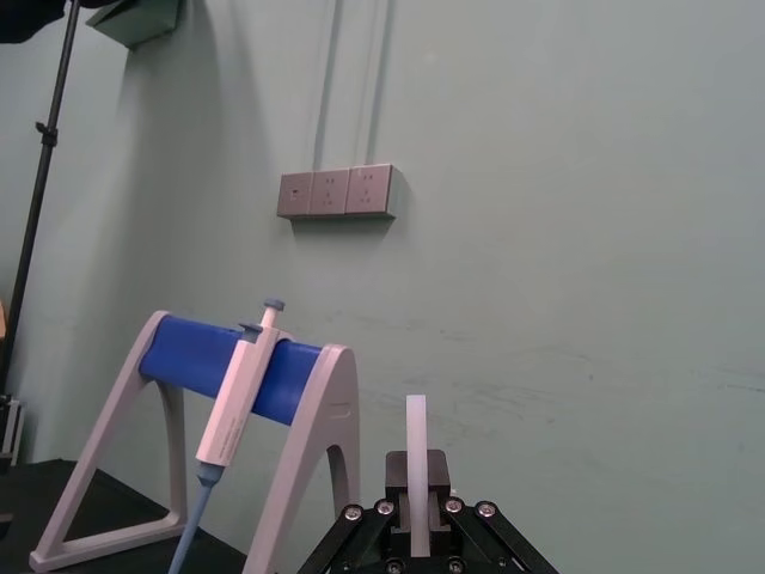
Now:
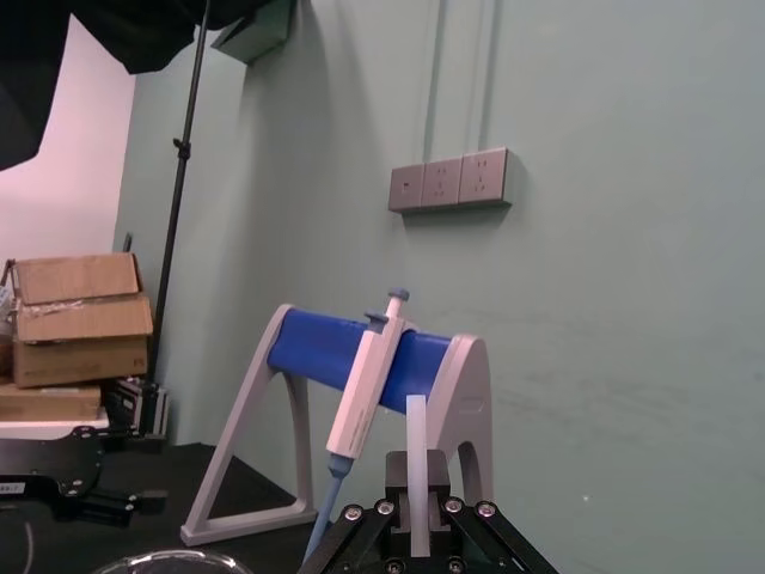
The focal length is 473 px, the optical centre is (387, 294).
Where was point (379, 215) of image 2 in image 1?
[267, 221]
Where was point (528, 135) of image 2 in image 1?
[411, 154]
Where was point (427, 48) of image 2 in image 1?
[320, 59]
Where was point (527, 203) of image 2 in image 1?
[409, 217]
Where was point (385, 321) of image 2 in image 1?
[259, 330]
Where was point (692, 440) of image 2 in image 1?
[541, 434]
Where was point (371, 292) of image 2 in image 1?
[255, 297]
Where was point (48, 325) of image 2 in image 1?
out of view
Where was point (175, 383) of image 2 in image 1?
[32, 394]
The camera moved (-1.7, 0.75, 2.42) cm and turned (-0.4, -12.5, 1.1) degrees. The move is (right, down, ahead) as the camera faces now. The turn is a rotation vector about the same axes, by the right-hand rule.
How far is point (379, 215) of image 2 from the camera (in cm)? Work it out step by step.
Same point in image 1: (267, 221)
Lens distortion: small
With the camera's turn undone = (267, 221) rotated by (0.4, 12.5, -1.1) degrees = (371, 221)
Disparity in x = 371 - 379 = -8 px, too small to triangulate
Estimated depth: about 102.0 cm
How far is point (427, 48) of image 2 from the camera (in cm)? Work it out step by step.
Same point in image 1: (320, 59)
Lens distortion: small
With the camera's turn undone = (320, 59) rotated by (0.4, 12.5, -1.1) degrees = (419, 57)
Disparity in y = 57 - 48 = 9 px, too small to triangulate
Estimated depth: about 98.0 cm
